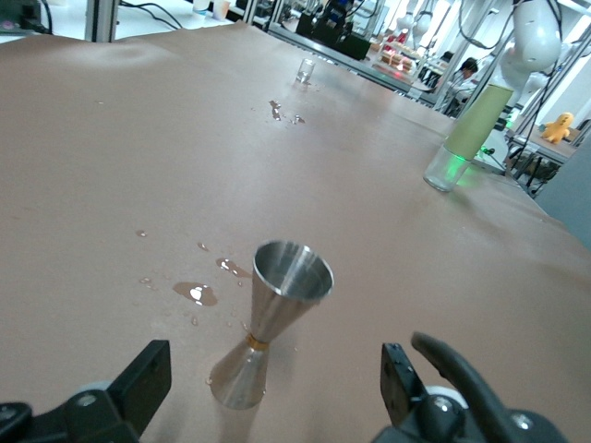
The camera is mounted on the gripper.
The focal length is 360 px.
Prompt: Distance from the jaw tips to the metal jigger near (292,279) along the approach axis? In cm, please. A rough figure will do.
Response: 6

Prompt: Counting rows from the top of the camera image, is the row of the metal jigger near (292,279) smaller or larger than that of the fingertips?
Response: smaller

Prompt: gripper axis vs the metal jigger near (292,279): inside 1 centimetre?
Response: no

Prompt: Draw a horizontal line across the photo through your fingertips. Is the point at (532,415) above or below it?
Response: below

